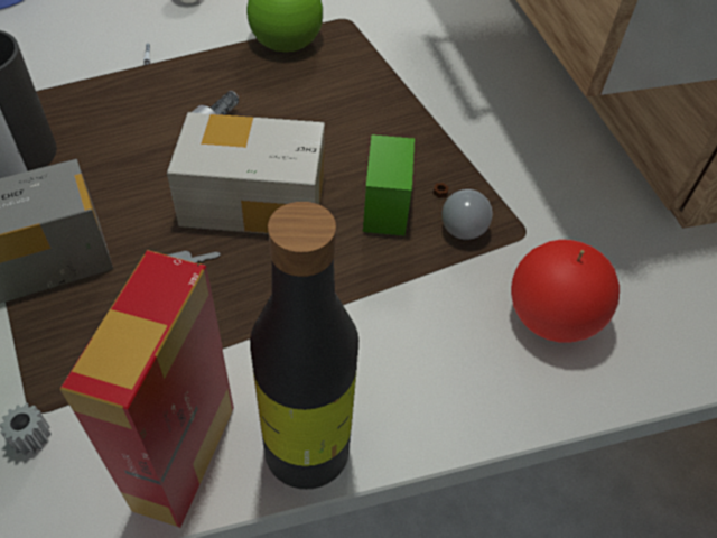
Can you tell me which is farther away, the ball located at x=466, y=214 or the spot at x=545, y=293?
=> The ball located at x=466, y=214
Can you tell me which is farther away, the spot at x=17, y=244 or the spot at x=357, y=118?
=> The spot at x=357, y=118
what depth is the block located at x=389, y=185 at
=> 57.3 cm
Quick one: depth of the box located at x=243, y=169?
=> 56.4 cm
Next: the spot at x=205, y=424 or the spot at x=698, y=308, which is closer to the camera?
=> The spot at x=205, y=424
